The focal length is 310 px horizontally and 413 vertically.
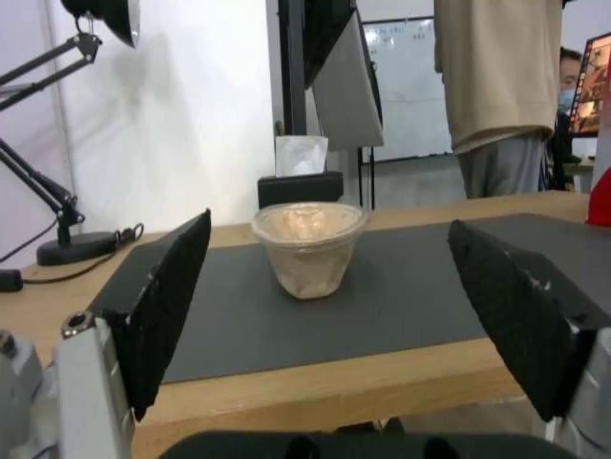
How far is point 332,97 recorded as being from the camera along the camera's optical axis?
1950 millimetres

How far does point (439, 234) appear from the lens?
0.59m

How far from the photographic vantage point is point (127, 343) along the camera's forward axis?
0.255 feet

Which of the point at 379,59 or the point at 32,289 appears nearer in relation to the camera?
the point at 32,289

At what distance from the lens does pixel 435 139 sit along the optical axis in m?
2.92

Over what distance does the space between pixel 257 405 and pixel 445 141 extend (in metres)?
3.10

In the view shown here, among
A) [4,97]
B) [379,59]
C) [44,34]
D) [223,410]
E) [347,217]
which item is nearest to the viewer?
[223,410]

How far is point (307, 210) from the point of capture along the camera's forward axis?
50.6 centimetres

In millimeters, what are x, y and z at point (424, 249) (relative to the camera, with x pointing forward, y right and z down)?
(524, 202, 22)

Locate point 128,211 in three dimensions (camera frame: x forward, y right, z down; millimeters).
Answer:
(842, -487, -42)

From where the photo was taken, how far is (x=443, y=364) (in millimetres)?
262

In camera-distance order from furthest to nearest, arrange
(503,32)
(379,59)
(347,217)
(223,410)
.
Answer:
1. (379,59)
2. (503,32)
3. (347,217)
4. (223,410)

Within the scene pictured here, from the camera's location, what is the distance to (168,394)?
0.842 feet

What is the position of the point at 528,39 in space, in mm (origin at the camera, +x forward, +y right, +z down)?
(1044, 763, -495)

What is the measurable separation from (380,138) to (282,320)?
1657mm

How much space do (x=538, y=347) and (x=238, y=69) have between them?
33.56 inches

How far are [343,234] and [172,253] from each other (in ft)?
0.80

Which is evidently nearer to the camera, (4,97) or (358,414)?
(358,414)

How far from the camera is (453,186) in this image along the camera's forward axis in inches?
122.75

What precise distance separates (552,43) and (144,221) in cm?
139.5

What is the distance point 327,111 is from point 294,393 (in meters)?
1.93

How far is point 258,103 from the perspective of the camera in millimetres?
839

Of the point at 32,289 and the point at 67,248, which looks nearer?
the point at 32,289
